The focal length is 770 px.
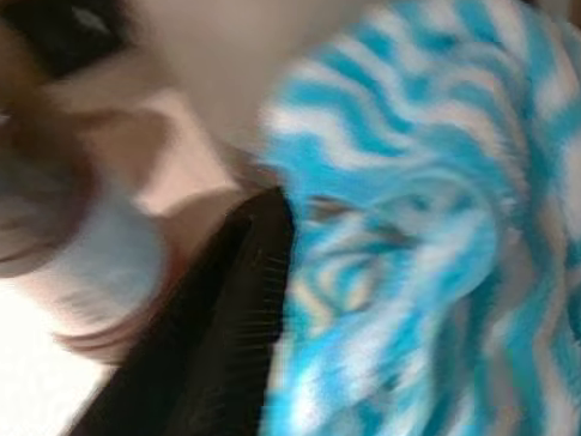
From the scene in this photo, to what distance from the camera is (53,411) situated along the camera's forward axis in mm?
363

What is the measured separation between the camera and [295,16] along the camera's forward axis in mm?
269

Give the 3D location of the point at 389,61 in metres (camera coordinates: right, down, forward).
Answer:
(0.031, -0.048, 0.236)

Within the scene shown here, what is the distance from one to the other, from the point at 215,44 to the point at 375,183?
0.322 feet

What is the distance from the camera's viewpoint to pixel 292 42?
0.276 m

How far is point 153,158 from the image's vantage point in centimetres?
41.9

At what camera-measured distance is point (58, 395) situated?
367mm

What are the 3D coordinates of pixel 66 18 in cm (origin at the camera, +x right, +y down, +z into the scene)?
(-11.9, -10.9, 46.3)

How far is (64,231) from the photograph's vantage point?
0.947ft

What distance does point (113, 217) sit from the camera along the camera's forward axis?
0.310 metres

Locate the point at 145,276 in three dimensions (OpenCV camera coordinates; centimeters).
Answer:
(-5.7, 2.4, 33.5)

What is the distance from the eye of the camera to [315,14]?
0.269 metres

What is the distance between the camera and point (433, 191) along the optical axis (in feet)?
0.646

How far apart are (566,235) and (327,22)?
0.365ft

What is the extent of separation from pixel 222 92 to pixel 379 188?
0.113m

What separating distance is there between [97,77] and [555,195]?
296mm
